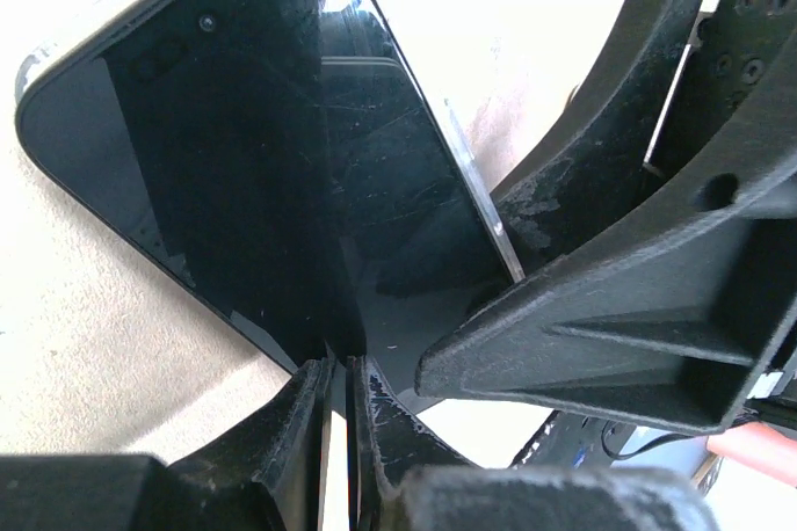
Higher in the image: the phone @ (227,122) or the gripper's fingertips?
the phone @ (227,122)
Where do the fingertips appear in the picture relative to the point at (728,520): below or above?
above
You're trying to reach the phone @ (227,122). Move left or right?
left
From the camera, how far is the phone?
10.2 cm
